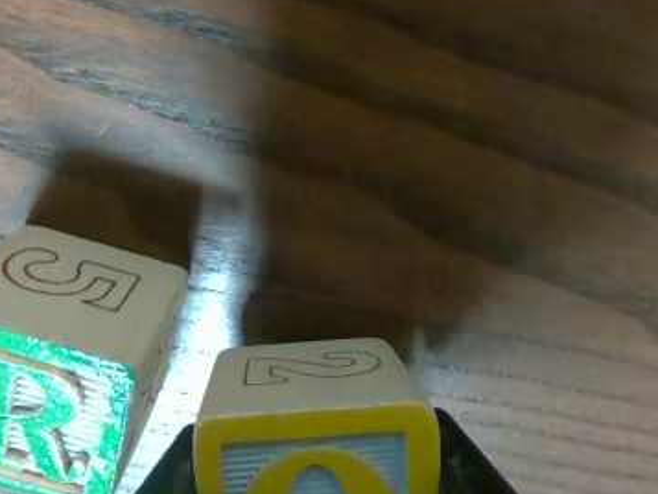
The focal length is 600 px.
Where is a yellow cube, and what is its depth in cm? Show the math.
Location: (316, 426)
Edge pixels: (196, 465), (439, 460)
Size in the image = √((439 − 196)² + (465 − 460)²) = 243 px
Actual size ≈ 3.2 cm
Distance from the camera = focal length × actual size ÷ size in the image = 600 × 3.2 ÷ 243 = 7.9 cm
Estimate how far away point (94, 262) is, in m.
0.10
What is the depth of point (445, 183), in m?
0.10
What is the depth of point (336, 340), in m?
0.11
